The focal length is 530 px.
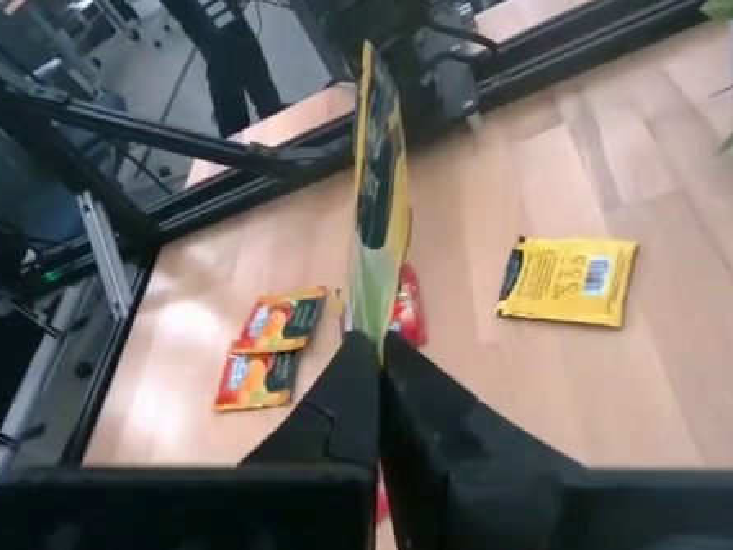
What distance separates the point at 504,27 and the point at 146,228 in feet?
1.54

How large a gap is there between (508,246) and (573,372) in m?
0.11

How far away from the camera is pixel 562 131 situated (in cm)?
44.3

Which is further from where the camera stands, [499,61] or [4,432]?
[4,432]

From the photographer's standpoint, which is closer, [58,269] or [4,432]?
[58,269]

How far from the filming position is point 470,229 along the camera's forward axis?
0.42m

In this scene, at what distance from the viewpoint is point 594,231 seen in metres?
0.37

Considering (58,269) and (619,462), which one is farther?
(58,269)

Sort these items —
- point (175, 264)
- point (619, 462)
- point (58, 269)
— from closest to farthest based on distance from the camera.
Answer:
point (619, 462), point (175, 264), point (58, 269)

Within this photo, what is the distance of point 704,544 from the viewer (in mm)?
39

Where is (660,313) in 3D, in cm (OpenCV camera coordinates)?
(16.3, 2.2, 31.4)

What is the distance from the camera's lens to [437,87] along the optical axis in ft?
1.66

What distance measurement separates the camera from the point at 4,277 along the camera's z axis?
0.71 metres

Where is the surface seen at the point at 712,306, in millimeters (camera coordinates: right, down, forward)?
(185, 17, 303)

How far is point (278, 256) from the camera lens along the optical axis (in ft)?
1.70

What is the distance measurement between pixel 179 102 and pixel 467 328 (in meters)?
3.56

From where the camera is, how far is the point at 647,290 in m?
0.33

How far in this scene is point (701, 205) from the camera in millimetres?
345

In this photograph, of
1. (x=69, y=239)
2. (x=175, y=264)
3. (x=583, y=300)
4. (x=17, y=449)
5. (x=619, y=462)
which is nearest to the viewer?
(x=619, y=462)

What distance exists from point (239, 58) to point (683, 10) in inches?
72.60

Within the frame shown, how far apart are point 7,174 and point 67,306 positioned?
797 millimetres

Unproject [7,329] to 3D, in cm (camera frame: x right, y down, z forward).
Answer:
(-165.0, 25.2, 227.1)

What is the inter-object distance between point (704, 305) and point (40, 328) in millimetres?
2779
